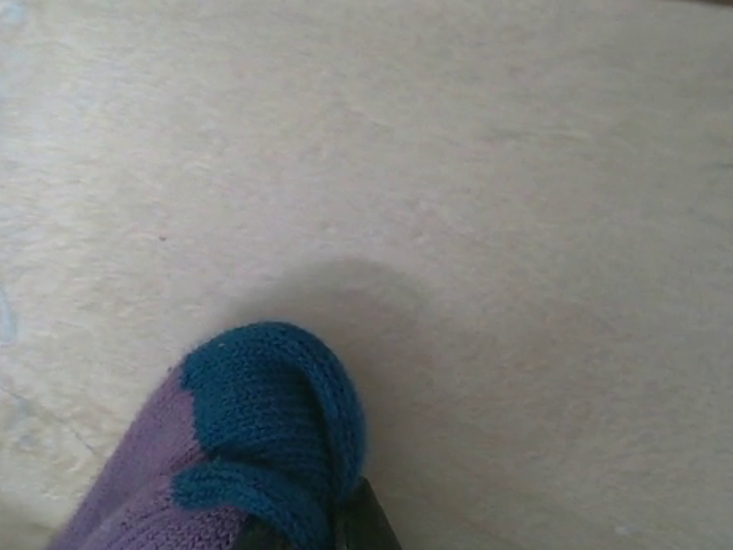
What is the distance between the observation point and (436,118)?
9.6cm

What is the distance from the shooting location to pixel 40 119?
11.3cm

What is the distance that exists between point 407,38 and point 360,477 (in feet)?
0.215

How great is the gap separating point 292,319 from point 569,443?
1.83 inches

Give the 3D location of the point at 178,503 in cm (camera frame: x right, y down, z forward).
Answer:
(-2.7, 3.3, 8.7)

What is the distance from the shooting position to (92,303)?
112 mm

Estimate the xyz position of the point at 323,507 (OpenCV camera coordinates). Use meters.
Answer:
(-0.005, 0.030, 0.078)

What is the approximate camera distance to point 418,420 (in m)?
0.099

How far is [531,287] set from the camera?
9.4cm

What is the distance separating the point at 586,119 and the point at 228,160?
0.182 feet

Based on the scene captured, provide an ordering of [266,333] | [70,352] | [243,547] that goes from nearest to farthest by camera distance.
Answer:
[243,547]
[266,333]
[70,352]

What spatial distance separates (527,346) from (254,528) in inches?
1.87

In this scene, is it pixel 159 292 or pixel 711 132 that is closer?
pixel 711 132

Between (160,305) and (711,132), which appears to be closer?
(711,132)

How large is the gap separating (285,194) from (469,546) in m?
0.063

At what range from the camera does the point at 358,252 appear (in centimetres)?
10.0

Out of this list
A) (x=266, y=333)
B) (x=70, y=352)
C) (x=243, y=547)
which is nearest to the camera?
(x=243, y=547)

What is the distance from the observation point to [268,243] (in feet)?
0.339

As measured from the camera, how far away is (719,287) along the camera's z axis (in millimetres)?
89

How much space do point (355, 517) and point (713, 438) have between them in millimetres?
51

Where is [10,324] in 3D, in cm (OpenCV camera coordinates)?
(-7.0, 1.0, 11.7)

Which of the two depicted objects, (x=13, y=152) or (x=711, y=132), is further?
(x=13, y=152)

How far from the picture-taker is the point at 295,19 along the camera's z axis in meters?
0.100
